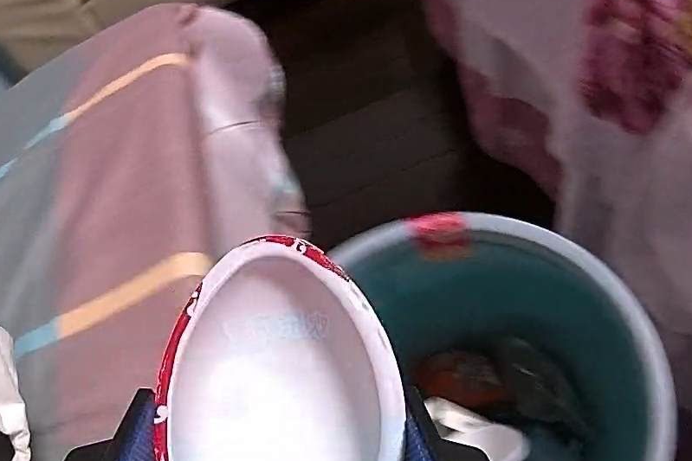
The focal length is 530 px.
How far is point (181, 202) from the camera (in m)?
0.319
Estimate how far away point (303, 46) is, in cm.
118.4
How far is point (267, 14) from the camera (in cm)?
128.1
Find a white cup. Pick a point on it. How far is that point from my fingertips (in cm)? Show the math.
Where the fingertips would meet: at (281, 415), depth ≈ 12.9 cm
White cup: at (286, 403), depth ≈ 11.6 cm
Ahead = object depth - fingertip depth = 11.6 - 12.9 = -1.3 cm
Right of the fingertips ≈ 0.1 cm
Down from the fingertips ≈ -0.7 cm
Straight-line distance = √(ahead² + right² + down²) = √((-1.3)² + 0.1² + (-0.7)²) = 1.5 cm
